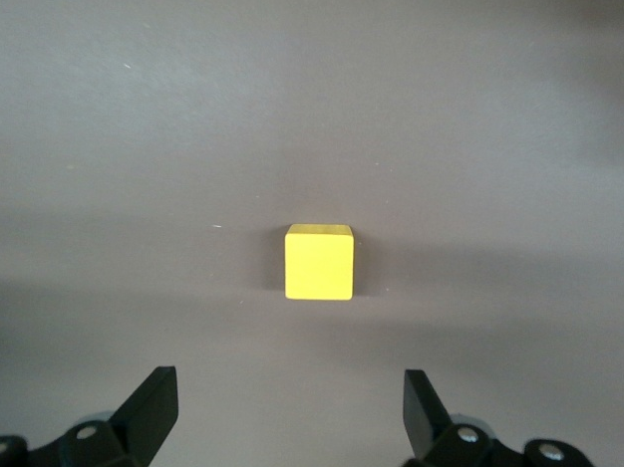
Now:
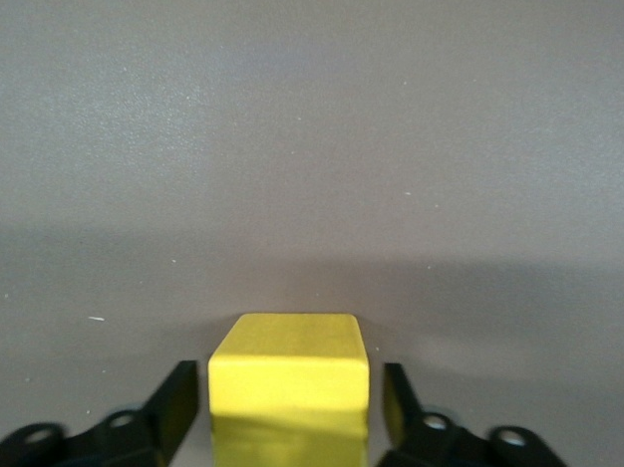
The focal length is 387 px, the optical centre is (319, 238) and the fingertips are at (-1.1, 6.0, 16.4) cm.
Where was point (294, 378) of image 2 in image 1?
[322, 242]
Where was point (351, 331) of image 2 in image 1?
[346, 229]
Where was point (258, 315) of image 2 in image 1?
[300, 224]
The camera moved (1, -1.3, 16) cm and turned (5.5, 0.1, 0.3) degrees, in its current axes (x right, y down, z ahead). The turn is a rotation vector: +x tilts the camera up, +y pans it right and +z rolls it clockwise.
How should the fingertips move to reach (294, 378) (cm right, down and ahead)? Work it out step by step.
In image 1: (322, 242)
Lens distortion: small
Corrected for the turn = (322, 242) rotated by (-5.5, -0.1, -0.3) degrees = (321, 279)
Parallax in y = 279 - 378 = -99 px
Pixels from centre = 279 - 238 = 41 px
Depth = (focal length · move down - pixels from centre · move ahead) / parallax = (387 · (-1.3) - 41 · 16) / (-99) = (-503.1 - 656) / (-99) = -1159.1 / (-99) = 11.7 cm
Right of the camera = (x - centre x) · depth / focal length = (294 - 319) · 11.7 / 387 = -0.8 cm
Down from the camera = (y - centre y) · depth / focal length = (378 - 238) · 11.7 / 387 = 4.2 cm
Offset = (right, down, depth) - fingertips = (-0.8, 4.2, 11.7) - (-1.1, 6.0, 16.4) = (0.3, -1.8, -4.7) cm
Between the fingers? no
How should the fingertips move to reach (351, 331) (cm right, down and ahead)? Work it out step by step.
In image 1: (346, 229)
Lens distortion: small
Corrected for the turn = (346, 229) rotated by (-5.5, -0.1, -0.3) degrees = (345, 266)
Parallax in y = 266 - 331 = -65 px
Pixels from centre = 266 - 238 = 28 px
Depth = (focal length · move down - pixels from centre · move ahead) / parallax = (387 · (-1.3) - 28 · 16) / (-65) = (-503.1 - 448) / (-65) = -951.1 / (-65) = 14.6 cm
Right of the camera = (x - centre x) · depth / focal length = (351 - 319) · 14.6 / 387 = 1.2 cm
Down from the camera = (y - centre y) · depth / focal length = (331 - 238) · 14.6 / 387 = 3.5 cm
Offset = (right, down, depth) - fingertips = (1.2, 3.5, 14.6) - (-1.1, 6.0, 16.4) = (2.3, -2.5, -1.8) cm
Between the fingers? no
